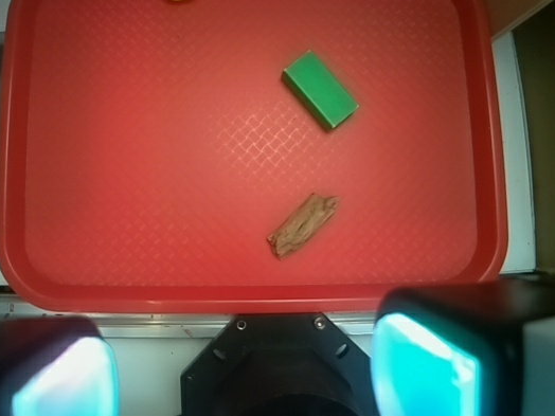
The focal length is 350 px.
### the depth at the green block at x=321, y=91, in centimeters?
The green block at x=321, y=91 sits about 30.0 centimeters away.

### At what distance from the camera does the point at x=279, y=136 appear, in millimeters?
About 306 millimeters from the camera.

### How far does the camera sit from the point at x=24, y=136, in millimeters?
I'd say 281 millimeters.

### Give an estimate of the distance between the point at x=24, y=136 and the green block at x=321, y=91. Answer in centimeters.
Around 26.3 centimeters.

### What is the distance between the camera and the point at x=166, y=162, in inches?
11.6 inches, roughly.

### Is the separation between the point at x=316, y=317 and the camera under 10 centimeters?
Nope.

